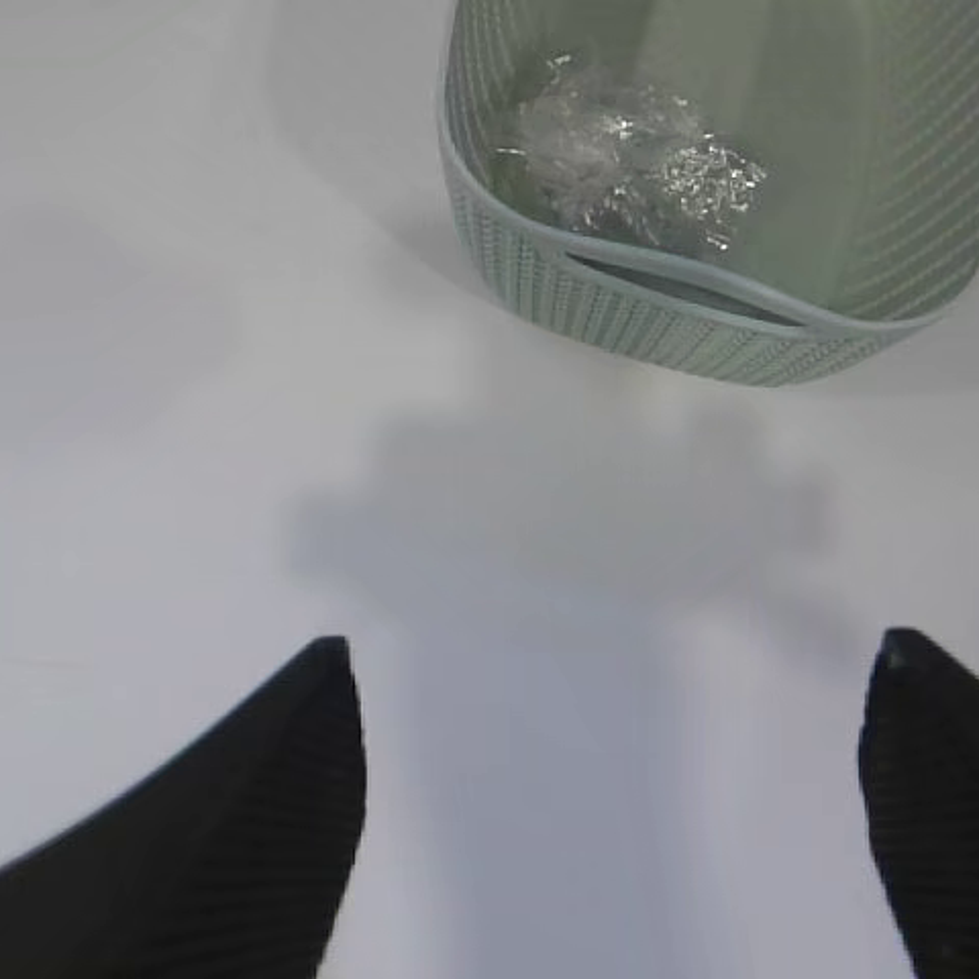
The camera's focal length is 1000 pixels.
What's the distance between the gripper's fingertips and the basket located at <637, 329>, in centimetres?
17.7 centimetres
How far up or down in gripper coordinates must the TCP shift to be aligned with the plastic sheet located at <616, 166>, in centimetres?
up by 2.4 centimetres
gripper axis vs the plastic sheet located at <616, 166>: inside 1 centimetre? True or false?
false
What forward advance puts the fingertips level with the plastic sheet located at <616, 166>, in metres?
0.230 metres
